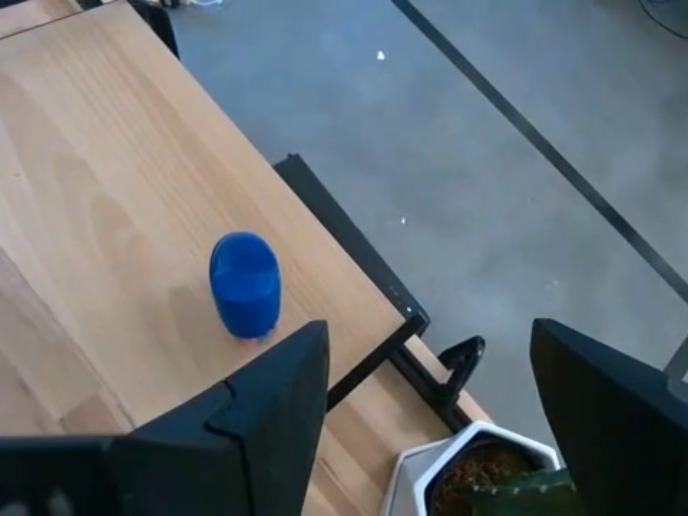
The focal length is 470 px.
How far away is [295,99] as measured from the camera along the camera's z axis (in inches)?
65.19

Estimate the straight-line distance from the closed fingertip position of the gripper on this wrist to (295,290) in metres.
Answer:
0.275

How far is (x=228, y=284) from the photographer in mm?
278

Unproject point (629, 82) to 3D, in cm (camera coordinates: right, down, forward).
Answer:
(135.4, -83.5, 205.1)

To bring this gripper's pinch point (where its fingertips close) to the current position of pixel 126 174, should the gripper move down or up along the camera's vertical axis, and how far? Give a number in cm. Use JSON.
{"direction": "up", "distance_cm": 8.6}

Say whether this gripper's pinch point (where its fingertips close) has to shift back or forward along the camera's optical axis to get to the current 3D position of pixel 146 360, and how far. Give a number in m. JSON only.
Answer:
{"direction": "forward", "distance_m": 0.233}

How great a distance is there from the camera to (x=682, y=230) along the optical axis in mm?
1787

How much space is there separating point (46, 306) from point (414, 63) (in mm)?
1762

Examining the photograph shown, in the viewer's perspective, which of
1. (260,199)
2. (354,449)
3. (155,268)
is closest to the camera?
(155,268)

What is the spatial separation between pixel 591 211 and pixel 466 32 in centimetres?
93.7

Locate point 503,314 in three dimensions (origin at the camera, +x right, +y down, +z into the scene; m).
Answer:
(0.534, 0.188, 1.495)

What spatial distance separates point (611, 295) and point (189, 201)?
1654 millimetres

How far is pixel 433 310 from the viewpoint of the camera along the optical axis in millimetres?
1456

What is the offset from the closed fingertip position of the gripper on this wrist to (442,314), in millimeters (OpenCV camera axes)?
(294, 162, 1349)

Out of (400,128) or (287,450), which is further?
(400,128)

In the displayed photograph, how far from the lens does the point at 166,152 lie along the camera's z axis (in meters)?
0.400

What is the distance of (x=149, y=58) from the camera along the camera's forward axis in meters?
0.430

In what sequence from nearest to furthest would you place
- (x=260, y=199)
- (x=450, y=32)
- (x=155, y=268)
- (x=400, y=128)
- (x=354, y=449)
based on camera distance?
(x=155, y=268)
(x=260, y=199)
(x=354, y=449)
(x=400, y=128)
(x=450, y=32)

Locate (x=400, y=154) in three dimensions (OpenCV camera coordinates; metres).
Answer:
(0.207, -0.373, 1.654)

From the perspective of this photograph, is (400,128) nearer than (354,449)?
No

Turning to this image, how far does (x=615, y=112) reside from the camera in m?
1.959

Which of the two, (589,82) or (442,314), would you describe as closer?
(442,314)

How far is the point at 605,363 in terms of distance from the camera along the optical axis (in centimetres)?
7.6

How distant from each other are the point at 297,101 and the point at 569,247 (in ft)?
3.693

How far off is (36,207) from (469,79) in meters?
1.804

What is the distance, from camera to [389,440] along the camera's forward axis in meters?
0.490

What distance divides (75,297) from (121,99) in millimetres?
174
